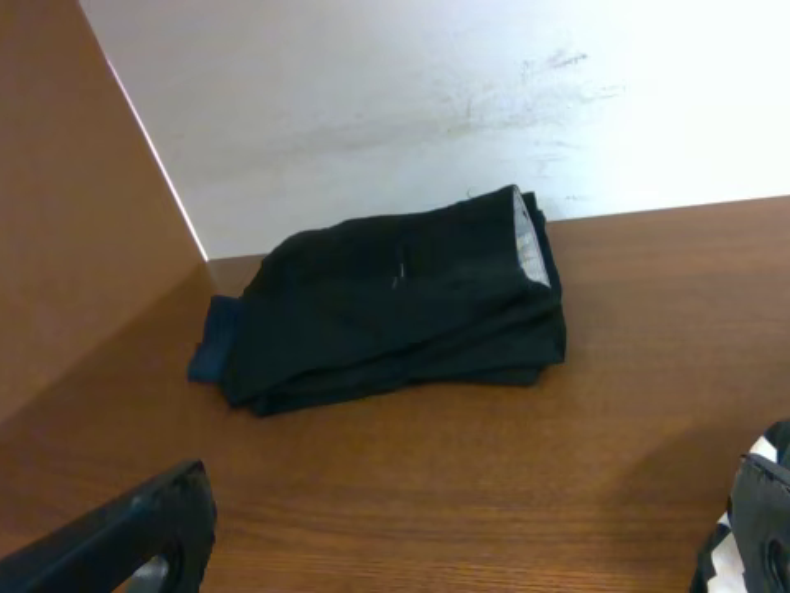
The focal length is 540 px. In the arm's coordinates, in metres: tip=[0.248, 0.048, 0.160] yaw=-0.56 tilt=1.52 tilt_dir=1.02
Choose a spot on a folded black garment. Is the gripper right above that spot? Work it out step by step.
Folded black garment: pixel (394, 297)
Going straight down, the gripper lands: below the image
Offset right in the image ≈ -0.085 m
Offset up in the image ≈ 0.289 m
Image right, in the arm's axes = (cos(yaw), sin(yaw)) = (cos(-0.56), sin(-0.56)) = (0.847, -0.531)
Image up, in the arm's axes = (-sin(yaw), cos(yaw)) = (0.531, 0.847)
Move = offset right × image right + offset up × image up = -0.085 × (0.847, -0.531) + 0.289 × (0.531, 0.847) = (0.081, 0.290) m
Goal = tip + move = (0.248, 0.048) + (0.081, 0.290) = (0.329, 0.338) m
Distance to move = √(0.081² + 0.290²) = 0.301 m
Lined up (within 0.02 m)? 0.301 ≥ 0.02, so no
